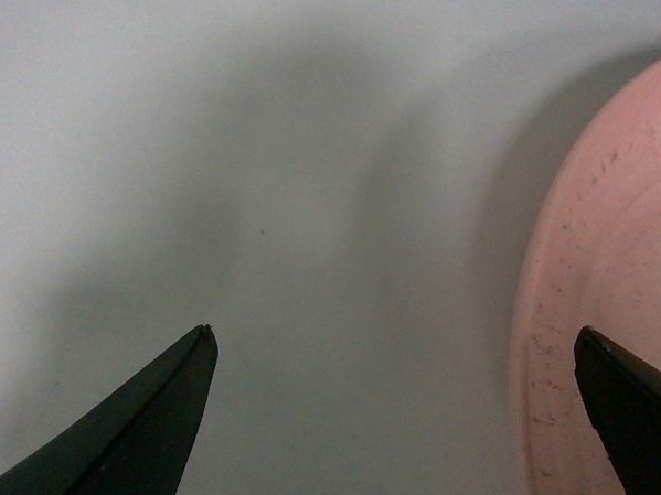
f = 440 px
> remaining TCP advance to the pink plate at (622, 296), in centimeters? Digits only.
2
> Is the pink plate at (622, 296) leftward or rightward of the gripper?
right
